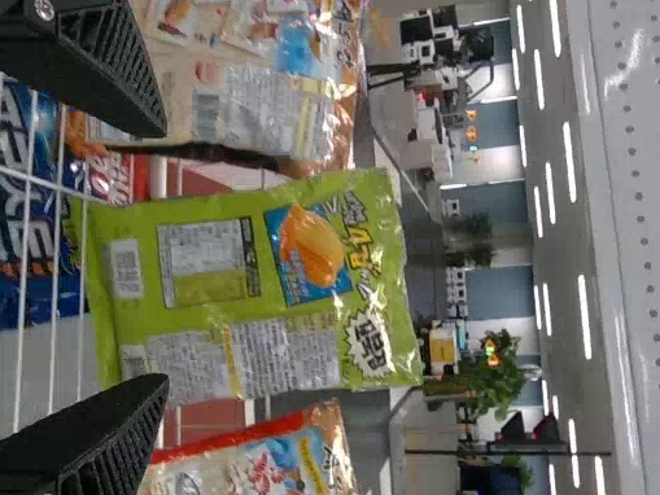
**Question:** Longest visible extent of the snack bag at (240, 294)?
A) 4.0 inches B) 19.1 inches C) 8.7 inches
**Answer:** C

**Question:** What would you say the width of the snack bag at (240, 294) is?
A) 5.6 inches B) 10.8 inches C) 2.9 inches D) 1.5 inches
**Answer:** A

